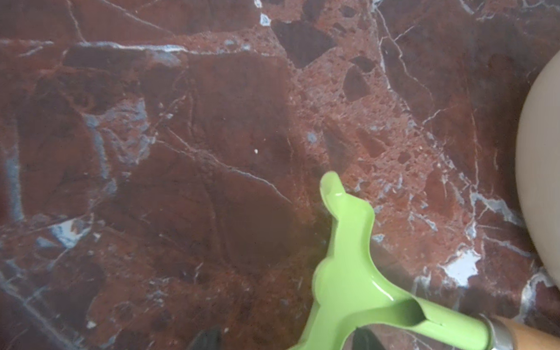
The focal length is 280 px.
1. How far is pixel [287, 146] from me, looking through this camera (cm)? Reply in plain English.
From the viewpoint of this photo, pixel [287, 146] is 13.1 cm away.
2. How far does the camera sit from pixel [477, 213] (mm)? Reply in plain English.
Pixel [477, 213] has a depth from the camera of 144 mm.
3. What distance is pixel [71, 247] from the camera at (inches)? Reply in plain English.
Along the camera's viewing axis, pixel [71, 247] is 4.2 in out.
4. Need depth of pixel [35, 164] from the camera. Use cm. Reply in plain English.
The estimated depth of pixel [35, 164] from the camera is 11.0 cm.
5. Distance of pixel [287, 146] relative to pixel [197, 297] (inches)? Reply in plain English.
distance from pixel [197, 297] to pixel [287, 146] is roughly 2.8 in
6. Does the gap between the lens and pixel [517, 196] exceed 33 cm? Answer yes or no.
No.
